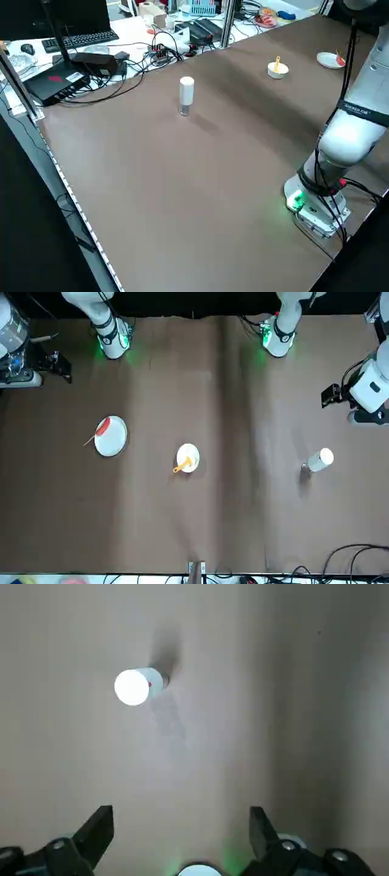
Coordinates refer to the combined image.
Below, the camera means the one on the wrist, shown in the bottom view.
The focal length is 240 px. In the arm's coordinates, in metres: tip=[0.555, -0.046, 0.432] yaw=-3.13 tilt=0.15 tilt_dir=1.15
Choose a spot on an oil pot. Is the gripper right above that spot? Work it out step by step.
Oil pot: at (137, 685)
Where the gripper would land: (206, 707)
Error right in the image: about -0.112 m
Error up in the image: about 0.065 m
Image right, in the arm's axes = (cos(yaw), sin(yaw)) = (cos(-3.13), sin(-3.13)) = (-1.000, -0.012)
Image up, in the arm's axes = (-sin(yaw), cos(yaw)) = (0.012, -1.000)
Move = error right * image right + error up * image up = -0.112 * (-1.000, -0.012) + 0.065 * (0.012, -1.000) = (0.113, -0.064) m
New position = tip + move = (0.555, -0.046) + (0.113, -0.064) = (0.668, -0.110) m
Length of the move = sqrt(0.113^2 + (-0.064)^2) = 0.130 m
Lined up (within 0.02 m)? 0.130 >= 0.02, so no
